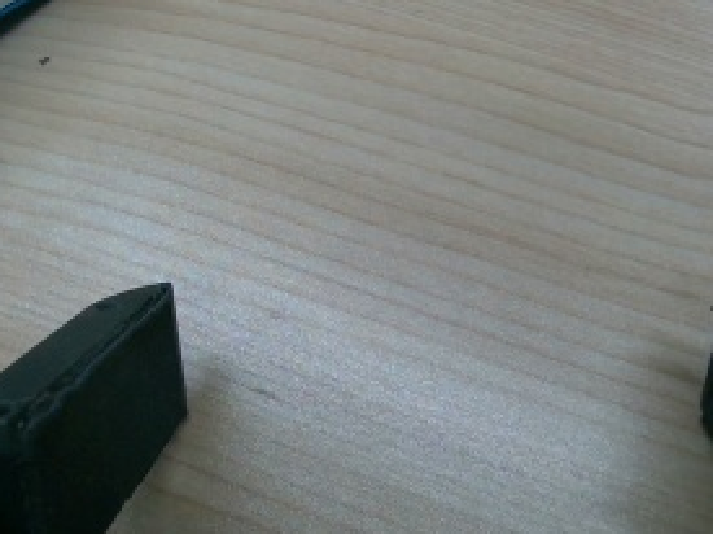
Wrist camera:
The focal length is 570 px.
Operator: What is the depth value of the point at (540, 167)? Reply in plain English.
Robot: The camera is separated from the point at (540, 167) by 11.8 cm.
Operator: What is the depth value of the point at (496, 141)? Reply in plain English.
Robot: The camera is separated from the point at (496, 141) by 12.2 cm.
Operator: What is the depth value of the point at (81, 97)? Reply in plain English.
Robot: The camera is separated from the point at (81, 97) by 13.5 cm.
